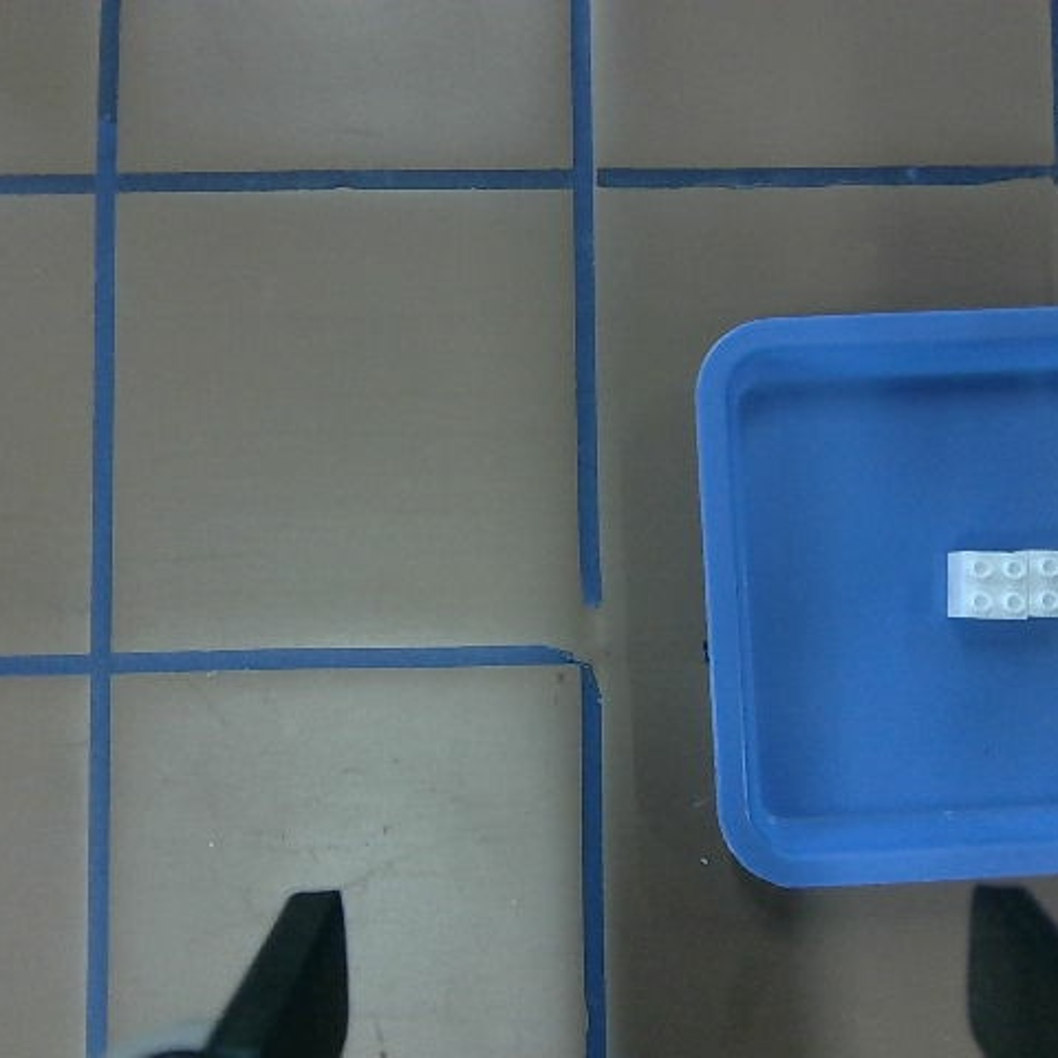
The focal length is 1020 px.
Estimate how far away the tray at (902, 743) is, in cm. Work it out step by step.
Real span ≈ 26.3 cm
Edges: (987, 312), (1013, 873)
Apparent span = √((1013 - 987)² + (873 - 312)²) = 562 px
Depth = focal length × real span / apparent span = 1020 × 26.3 / 562 = 47.7 cm
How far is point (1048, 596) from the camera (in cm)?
48.6
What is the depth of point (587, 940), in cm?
49.7
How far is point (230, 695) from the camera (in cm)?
50.2
